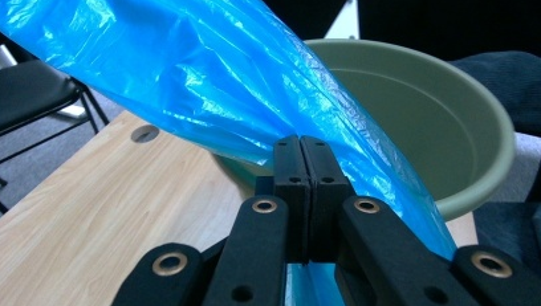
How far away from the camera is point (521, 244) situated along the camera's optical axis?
355mm

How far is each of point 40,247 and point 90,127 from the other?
50.85 inches

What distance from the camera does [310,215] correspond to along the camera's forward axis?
0.083 metres

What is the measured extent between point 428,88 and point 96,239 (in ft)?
1.363

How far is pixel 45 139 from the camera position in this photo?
1267 mm

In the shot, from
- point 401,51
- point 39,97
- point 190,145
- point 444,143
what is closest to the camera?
point 444,143

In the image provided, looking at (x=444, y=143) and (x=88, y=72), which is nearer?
(x=88, y=72)

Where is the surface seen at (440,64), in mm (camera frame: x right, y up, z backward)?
(152, 79, -254)

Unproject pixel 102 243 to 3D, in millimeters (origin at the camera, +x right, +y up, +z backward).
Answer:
(-209, -112, -356)

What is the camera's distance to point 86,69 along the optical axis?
0.137 metres

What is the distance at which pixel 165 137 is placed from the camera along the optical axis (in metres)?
0.497

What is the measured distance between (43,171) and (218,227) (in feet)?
4.296

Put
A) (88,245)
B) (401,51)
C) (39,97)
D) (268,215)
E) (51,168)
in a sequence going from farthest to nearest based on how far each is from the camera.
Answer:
(51,168)
(39,97)
(88,245)
(401,51)
(268,215)

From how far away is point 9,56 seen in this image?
144.1 cm

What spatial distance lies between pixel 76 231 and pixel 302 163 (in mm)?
393

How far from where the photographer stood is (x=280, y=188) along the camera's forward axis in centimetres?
7.9

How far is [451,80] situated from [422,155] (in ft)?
0.234

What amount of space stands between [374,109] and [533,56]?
26.1 centimetres

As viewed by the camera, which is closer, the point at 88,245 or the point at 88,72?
the point at 88,72

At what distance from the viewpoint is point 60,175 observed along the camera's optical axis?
44.1 centimetres

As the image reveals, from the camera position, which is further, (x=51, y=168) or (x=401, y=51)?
(x=51, y=168)

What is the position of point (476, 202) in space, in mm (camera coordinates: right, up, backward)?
(108, -26, -150)

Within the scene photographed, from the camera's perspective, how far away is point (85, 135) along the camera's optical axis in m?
1.417
